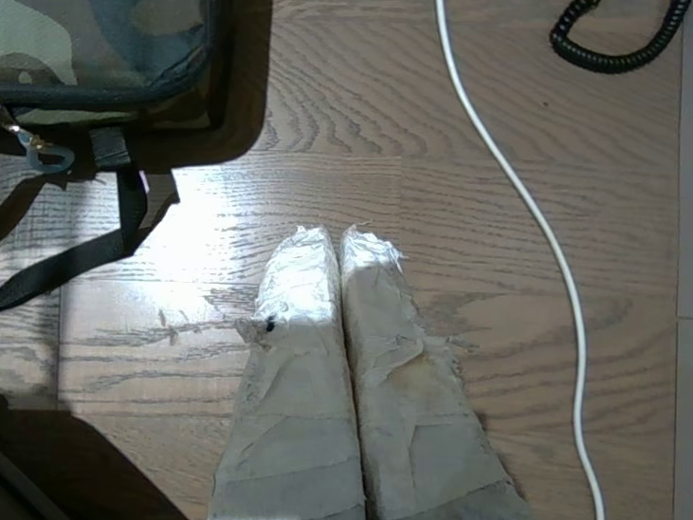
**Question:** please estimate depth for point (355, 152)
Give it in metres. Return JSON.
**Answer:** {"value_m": 0.609}

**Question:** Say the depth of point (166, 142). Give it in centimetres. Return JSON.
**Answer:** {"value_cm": 58.6}

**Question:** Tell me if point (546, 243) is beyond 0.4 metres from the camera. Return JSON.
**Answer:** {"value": true}

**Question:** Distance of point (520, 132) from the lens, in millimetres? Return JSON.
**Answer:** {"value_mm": 629}

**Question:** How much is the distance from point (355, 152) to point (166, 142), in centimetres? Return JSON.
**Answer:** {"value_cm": 18.6}

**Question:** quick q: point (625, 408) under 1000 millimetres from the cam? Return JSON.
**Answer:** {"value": true}

